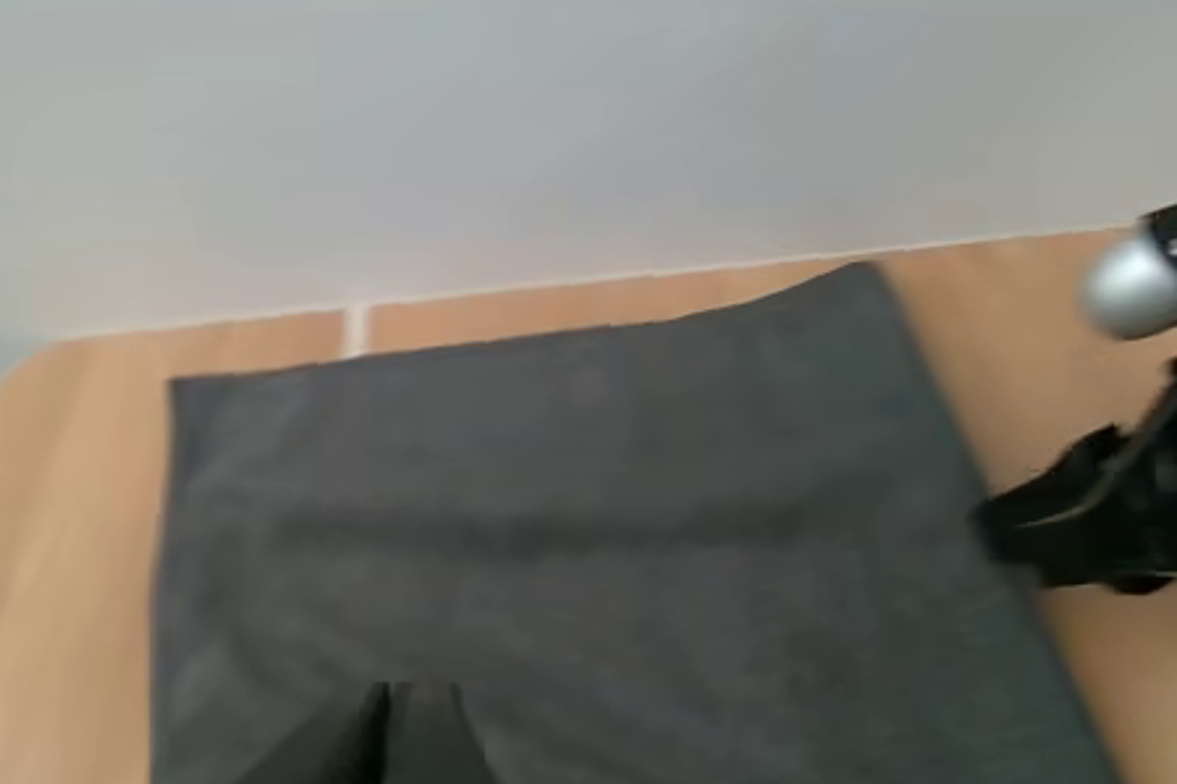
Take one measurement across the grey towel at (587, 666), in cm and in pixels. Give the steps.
Real size ≈ 36.2 cm
Opposite edges: (155, 684), (1051, 648)
Size in the image = sqrt((1051 - 155)^2 + (684 - 648)^2) = 897 px
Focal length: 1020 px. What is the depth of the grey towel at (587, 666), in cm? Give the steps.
Distance from the camera = focal length * real size / size in the image = 1020 * 36.2 / 897 = 41.2 cm
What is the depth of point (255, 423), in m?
0.51
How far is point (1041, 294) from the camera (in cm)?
47.7
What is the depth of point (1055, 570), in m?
0.37
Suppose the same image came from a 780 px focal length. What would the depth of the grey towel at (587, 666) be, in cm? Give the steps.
Distance from the camera = focal length * real size / size in the image = 780 * 36.2 / 897 = 31.5 cm
